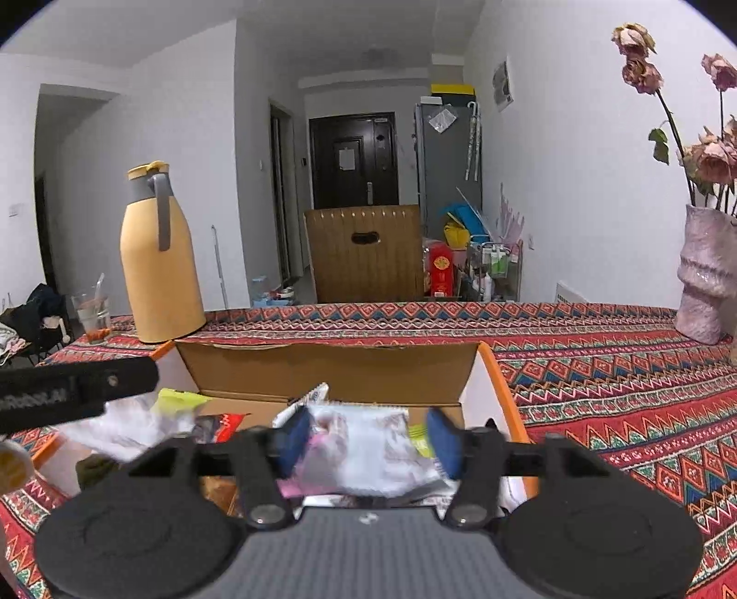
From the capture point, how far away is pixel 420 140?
8.569 ft

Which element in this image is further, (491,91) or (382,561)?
(491,91)

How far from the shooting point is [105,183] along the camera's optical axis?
236.9 cm

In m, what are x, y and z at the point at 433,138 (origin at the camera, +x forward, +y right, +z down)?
(2.587, 0.546, -1.674)

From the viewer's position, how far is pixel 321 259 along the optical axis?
43.50 inches

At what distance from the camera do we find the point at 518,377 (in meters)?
0.372

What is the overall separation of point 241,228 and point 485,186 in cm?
205.2

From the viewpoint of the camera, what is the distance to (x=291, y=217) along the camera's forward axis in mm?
3790

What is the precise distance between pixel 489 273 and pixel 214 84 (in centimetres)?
262.0

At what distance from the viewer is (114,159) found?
89.75 inches

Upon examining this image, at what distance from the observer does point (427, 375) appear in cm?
31.7

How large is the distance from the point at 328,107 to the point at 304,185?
1232 millimetres

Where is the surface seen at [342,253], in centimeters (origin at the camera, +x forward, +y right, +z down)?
(111.1, -9.4, -26.2)

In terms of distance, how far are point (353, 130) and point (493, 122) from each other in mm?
2655

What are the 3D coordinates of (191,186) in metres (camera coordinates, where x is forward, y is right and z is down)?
(2.426, -1.514, -1.236)

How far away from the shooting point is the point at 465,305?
582 mm

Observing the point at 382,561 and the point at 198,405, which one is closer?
the point at 382,561

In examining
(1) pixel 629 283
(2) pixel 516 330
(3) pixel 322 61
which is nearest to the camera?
(2) pixel 516 330

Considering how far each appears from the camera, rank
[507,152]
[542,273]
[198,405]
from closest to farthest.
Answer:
1. [198,405]
2. [542,273]
3. [507,152]

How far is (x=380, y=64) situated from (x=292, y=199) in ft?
6.972

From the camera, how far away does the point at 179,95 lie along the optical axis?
2.078 meters

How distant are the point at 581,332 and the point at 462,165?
8.744ft

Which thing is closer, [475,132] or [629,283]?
[629,283]
